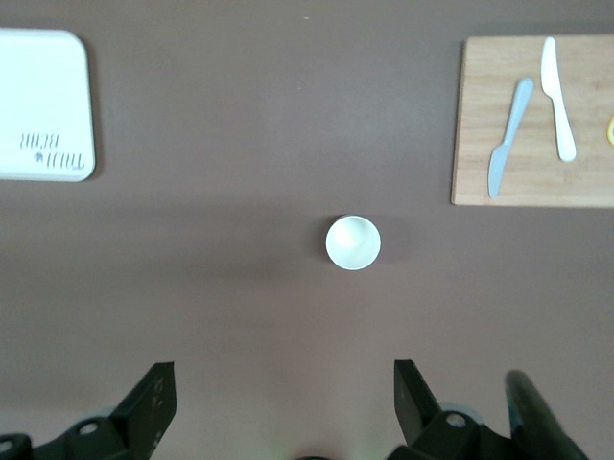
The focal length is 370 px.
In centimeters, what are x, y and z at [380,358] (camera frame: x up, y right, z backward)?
(-21.8, 12.1, -63.3)

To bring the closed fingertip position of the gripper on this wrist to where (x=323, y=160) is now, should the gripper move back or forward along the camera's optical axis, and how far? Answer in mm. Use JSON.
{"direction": "forward", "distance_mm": 411}

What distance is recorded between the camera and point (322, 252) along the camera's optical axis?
60.3 cm

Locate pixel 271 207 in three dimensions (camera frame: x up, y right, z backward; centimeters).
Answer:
(3.8, -5.9, -59.3)

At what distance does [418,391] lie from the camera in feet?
0.398

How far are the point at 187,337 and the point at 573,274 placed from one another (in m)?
0.647

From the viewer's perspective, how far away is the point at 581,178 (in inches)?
21.75

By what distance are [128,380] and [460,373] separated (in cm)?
58.6

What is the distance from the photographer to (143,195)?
599 millimetres

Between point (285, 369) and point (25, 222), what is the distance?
1.660 feet

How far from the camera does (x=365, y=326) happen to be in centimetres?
62.3

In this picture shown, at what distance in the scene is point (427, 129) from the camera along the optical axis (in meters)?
0.558

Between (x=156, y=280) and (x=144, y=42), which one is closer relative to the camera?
(x=144, y=42)

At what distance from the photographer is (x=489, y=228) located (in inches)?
22.90

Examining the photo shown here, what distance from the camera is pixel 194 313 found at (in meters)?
0.633

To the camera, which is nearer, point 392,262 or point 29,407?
point 392,262

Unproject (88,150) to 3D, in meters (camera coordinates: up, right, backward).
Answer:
(0.128, -0.350, -0.584)

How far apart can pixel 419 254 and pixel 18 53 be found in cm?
69.2

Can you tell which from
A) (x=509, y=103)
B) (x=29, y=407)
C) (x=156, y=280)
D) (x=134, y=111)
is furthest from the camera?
(x=29, y=407)

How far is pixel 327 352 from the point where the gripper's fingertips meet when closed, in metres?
0.496

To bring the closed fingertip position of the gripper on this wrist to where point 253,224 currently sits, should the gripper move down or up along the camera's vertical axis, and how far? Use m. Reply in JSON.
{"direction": "up", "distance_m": 0.071}

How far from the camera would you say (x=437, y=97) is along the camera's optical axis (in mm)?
548

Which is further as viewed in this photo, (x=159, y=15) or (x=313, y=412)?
(x=313, y=412)

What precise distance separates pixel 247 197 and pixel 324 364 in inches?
12.34

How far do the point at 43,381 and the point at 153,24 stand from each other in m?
0.650

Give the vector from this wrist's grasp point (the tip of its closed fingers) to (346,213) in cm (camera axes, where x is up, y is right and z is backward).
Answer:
(8.9, 7.0, -42.5)

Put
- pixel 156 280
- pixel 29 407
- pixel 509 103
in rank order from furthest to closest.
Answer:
pixel 29 407, pixel 156 280, pixel 509 103
